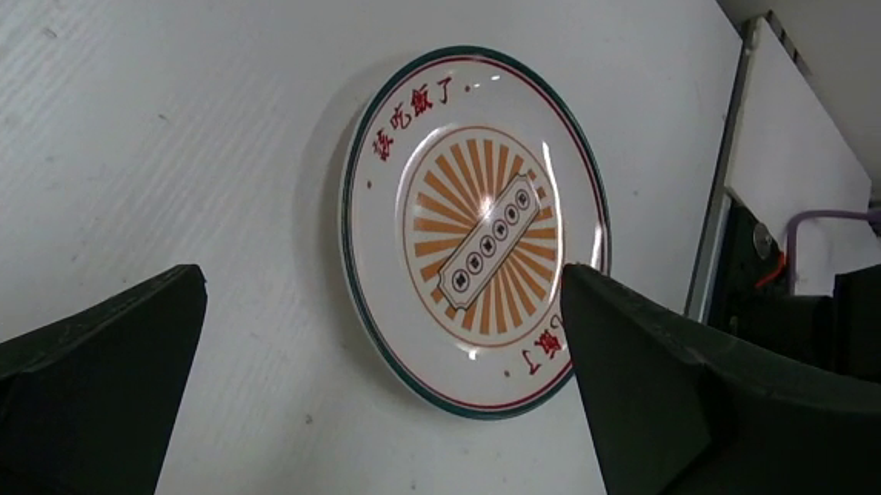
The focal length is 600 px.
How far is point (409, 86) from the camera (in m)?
0.268
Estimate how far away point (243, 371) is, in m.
0.220
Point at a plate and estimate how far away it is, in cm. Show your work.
Pixel: (474, 194)
Edge pixels: (475, 46), (475, 417)
Apparent span = 417 - 46 = 371 px
Physical span ≈ 17.2 cm
Depth = focal length × physical span / apparent span = 600 × 17.2 / 371 = 27.8 cm
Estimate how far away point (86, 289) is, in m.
0.192
